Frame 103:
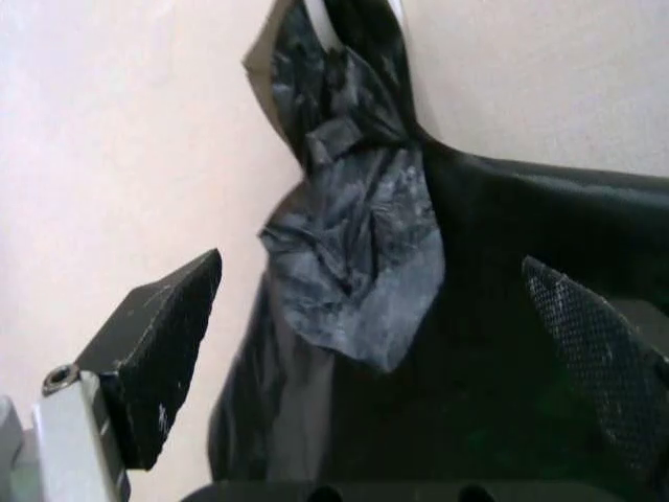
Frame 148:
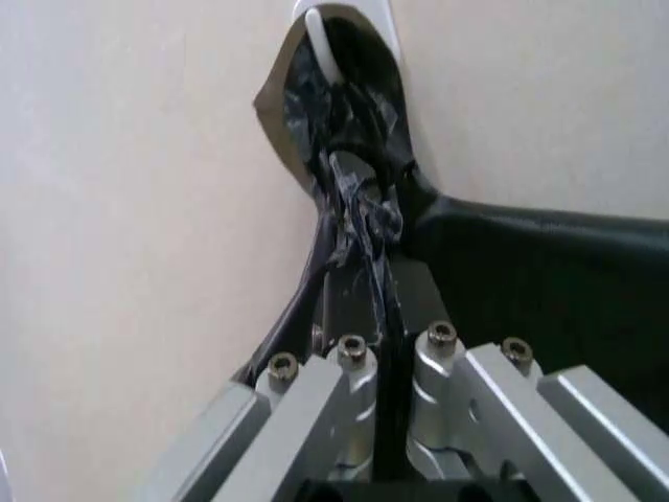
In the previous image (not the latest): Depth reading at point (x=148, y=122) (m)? 0.216
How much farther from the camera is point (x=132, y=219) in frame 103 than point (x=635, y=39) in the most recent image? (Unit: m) 0.108
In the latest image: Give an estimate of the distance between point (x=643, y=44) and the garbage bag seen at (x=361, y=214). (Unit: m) 0.119
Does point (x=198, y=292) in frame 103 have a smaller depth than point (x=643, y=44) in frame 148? yep
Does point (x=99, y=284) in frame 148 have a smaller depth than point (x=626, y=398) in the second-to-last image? nope
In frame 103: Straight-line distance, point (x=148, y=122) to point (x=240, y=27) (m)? 0.083
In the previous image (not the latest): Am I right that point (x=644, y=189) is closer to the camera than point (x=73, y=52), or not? yep
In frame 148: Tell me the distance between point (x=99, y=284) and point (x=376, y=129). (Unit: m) 0.259
